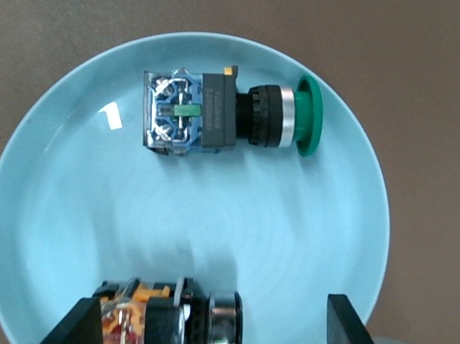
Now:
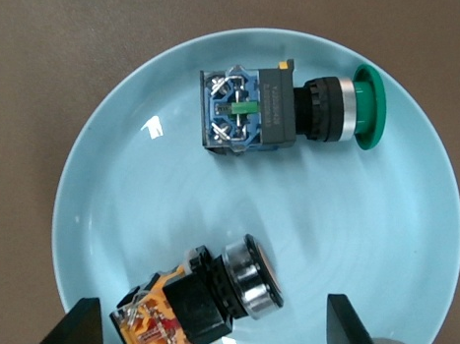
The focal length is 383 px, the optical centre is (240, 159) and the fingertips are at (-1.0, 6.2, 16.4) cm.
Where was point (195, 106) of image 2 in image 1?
[140, 105]
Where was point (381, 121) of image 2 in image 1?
[317, 131]
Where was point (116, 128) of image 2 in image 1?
[58, 122]
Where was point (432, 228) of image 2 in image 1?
[363, 232]
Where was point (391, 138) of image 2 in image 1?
[329, 146]
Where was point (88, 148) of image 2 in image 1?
[26, 141]
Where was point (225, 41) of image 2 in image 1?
[173, 43]
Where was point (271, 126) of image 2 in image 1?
[212, 130]
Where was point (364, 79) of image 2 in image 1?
[306, 89]
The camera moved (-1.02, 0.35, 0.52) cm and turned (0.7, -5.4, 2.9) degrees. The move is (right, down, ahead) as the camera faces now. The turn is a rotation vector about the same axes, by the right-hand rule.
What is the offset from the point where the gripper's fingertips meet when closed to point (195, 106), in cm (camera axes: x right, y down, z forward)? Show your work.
Match in image 1: (140, 105)
Lens distortion: small
With the camera's turn undone = (140, 105) rotated by (-0.7, 5.4, -2.9) degrees = (175, 115)
Parallax in x = 175 - 195 = -20 px
Pixels from centre = 175 - 240 = -65 px
Depth = (focal length * move right - pixels from centre * move ahead) / parallax = (383 * (-1.02) - (-65) * 0.52) / (-20) = (-390.66 - (-33.8)) / (-20) = -356.86 / (-20) = 17.8 cm
Right of the camera = (x - centre x) * depth / focal length = (195 - 240) * 17.8 / 383 = -2.1 cm
Down from the camera = (y - centre y) * depth / focal length = (106 - 159) * 17.8 / 383 = -2.5 cm
Offset = (right, down, depth) - fingertips = (-2.1, -2.5, 17.8) - (-1.0, 6.2, 16.4) = (-1.1, -8.7, 1.4) cm
Between the fingers? no
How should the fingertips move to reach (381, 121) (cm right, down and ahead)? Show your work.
Match in image 1: (317, 131)
Lens distortion: small
With the camera's turn undone = (317, 131) rotated by (-0.7, 5.4, -2.9) degrees = (354, 130)
Parallax in x = 354 - 381 = -27 px
Pixels from centre = 354 - 240 = 114 px
Depth = (focal length * move right - pixels from centre * move ahead) / parallax = (383 * (-1.02) - 114 * 0.52) / (-27) = (-390.66 - 59.28) / (-27) = -449.94 / (-27) = 16.7 cm
Right of the camera = (x - centre x) * depth / focal length = (381 - 240) * 16.7 / 383 = 6.1 cm
Down from the camera = (y - centre y) * depth / focal length = (121 - 159) * 16.7 / 383 = -1.7 cm
Offset = (right, down, depth) - fingertips = (6.1, -1.7, 16.7) - (-1.0, 6.2, 16.4) = (7.1, -7.9, 0.3) cm
Between the fingers? no
